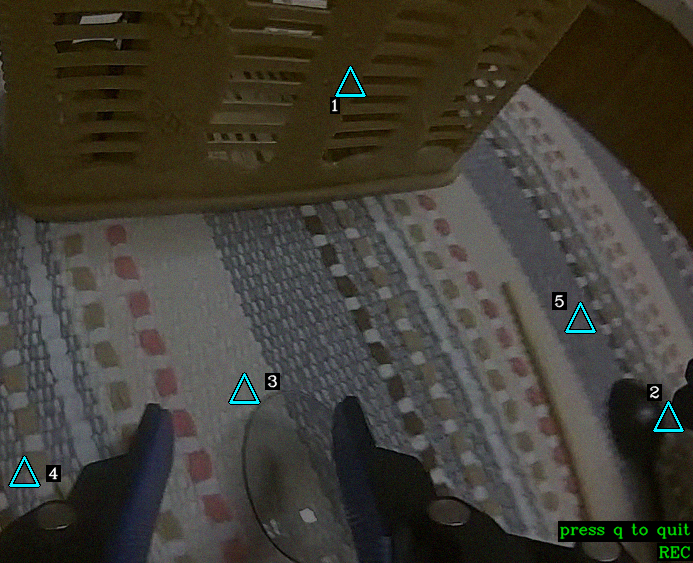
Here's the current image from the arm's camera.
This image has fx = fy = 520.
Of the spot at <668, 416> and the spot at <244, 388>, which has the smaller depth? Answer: the spot at <244, 388>
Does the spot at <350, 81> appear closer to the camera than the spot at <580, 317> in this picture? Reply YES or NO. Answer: YES
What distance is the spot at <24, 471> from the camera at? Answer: roughly 10.7 centimeters
